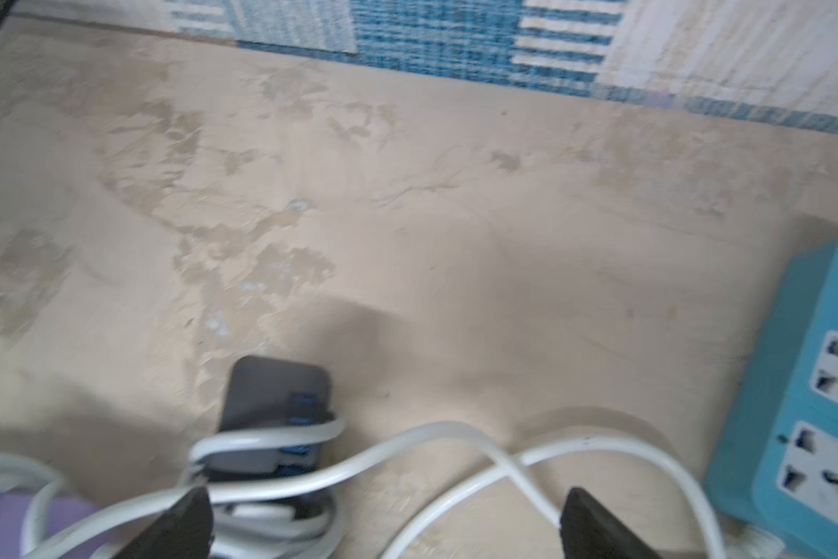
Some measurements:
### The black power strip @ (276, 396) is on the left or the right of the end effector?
left

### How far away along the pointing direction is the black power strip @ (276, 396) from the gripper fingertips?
~7.6 centimetres

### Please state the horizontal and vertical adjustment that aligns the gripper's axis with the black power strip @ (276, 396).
left by 5.6 centimetres, then down by 2.5 centimetres

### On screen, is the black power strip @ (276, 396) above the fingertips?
yes

